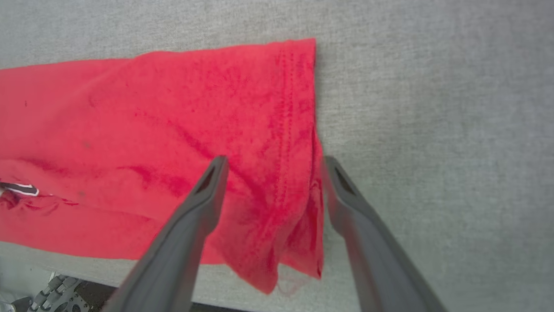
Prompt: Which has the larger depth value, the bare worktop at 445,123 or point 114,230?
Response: Point 114,230.

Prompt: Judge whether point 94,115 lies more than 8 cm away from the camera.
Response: Yes.

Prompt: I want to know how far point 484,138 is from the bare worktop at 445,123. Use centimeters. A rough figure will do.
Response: 2 cm.

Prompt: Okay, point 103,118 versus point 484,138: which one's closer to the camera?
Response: Point 484,138.

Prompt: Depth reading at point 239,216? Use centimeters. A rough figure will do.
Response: 14 cm.

